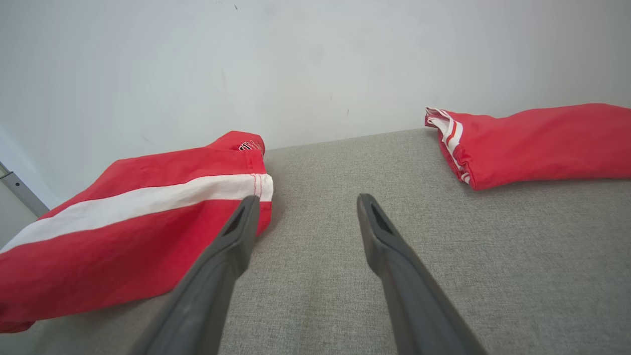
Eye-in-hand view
**Which one is more distant from the lens: the point at (105,108) or the point at (388,333)? Reply in plain English.**
The point at (105,108) is farther.

**Tell me the distance from the viewpoint to the point at (209,38). No need to be exact. Reply in plain English.**
About 492 mm.

**What's the camera's distance to the point at (496,256)? No need to be exact. Reply in plain English.**
Its depth is about 165 mm.

**I want to know how far the point at (138,195) is from the point at (471,317). No need to be exact. Reply in plain English.**
approx 259 mm

